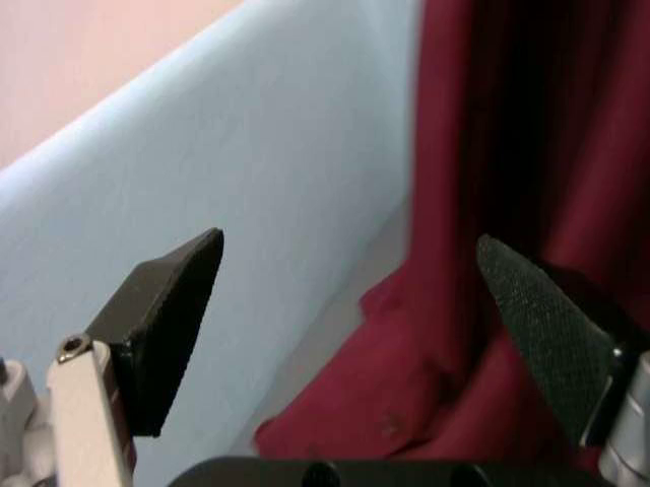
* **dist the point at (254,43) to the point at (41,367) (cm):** 42.6
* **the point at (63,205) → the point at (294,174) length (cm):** 30.9
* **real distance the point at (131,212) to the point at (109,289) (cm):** 7.7
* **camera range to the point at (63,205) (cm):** 38.7
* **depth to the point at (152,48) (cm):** 56.5
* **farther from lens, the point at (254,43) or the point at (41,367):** point at (254,43)
